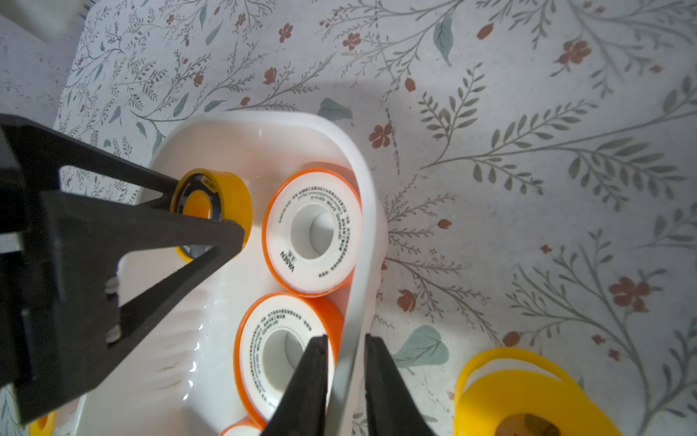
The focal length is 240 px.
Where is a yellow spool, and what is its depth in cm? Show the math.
Location: (211, 194)
Edge pixels: (179, 181), (252, 218)
Size in pixels = √((252 − 179)² + (218 − 181)²) = 82 px
True size ≈ 4.8 cm
Depth = focal length × true size / size in pixels = 240 × 4.8 / 82 = 14.0 cm
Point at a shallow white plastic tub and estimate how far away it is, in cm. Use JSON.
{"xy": [168, 392], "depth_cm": 19.0}
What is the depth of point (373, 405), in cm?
6.9
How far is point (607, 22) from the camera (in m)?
0.126
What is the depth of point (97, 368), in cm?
8.3
